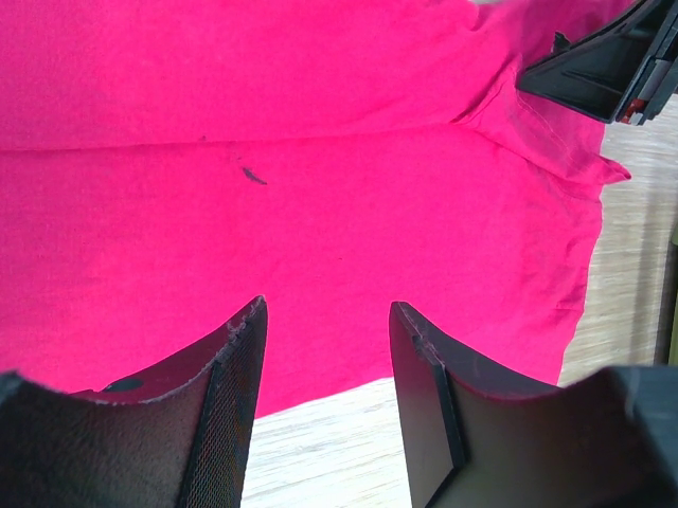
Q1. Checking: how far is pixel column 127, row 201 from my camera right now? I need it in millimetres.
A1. about 247 mm

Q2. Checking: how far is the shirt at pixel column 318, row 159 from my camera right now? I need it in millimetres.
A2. about 297 mm

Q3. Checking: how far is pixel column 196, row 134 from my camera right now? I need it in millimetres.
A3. about 256 mm

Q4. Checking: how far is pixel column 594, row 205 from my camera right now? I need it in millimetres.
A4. about 431 mm

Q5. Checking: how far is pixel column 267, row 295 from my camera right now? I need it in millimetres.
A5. about 294 mm

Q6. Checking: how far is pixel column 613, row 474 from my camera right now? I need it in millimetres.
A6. about 37 mm

